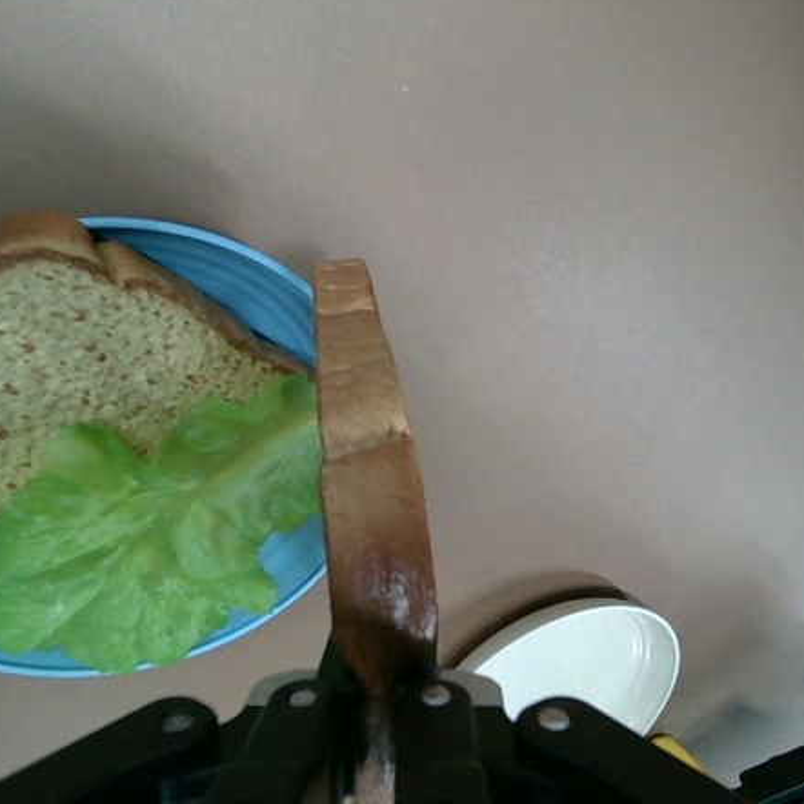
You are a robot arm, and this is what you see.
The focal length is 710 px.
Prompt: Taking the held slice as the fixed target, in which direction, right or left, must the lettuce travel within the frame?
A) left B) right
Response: B

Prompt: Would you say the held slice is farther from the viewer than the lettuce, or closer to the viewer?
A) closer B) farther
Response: A

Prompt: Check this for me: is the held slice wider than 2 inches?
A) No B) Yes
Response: A

